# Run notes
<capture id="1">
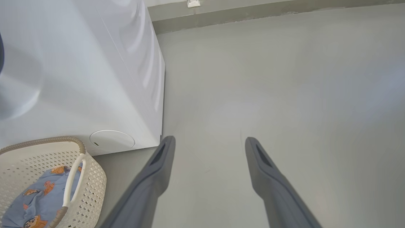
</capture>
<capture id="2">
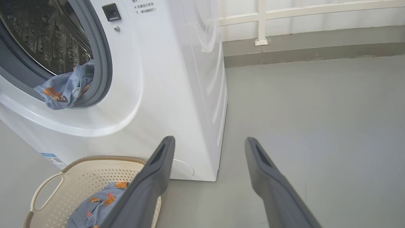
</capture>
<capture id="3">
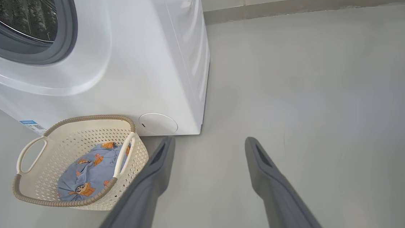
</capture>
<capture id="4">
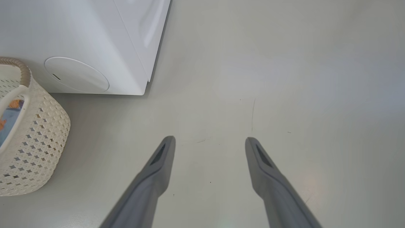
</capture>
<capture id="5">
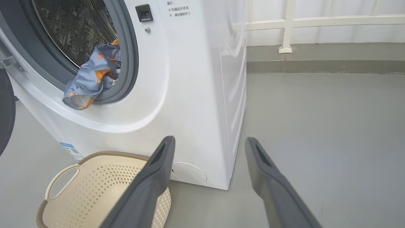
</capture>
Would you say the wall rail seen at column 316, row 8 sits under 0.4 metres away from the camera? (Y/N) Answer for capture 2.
N

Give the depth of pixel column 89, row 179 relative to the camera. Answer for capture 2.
0.540 metres

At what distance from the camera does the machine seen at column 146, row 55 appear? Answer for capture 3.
0.321 metres

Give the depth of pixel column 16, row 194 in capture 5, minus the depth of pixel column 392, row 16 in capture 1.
-0.187 metres

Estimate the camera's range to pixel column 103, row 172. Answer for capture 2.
0.533 metres

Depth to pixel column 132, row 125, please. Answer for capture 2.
0.392 metres

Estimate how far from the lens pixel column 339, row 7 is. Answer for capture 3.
0.817 metres

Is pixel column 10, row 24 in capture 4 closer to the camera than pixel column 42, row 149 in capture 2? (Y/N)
Y

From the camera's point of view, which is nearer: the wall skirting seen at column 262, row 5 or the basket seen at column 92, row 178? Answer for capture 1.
The basket

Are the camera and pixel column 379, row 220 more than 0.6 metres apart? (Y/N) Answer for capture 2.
N

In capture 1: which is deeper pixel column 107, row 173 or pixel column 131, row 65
Pixel column 107, row 173

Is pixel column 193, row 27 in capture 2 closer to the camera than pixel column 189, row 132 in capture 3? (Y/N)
Y

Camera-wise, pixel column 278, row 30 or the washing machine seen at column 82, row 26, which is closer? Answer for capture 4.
The washing machine seen at column 82, row 26

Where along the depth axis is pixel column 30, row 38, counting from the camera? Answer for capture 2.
0.440 metres

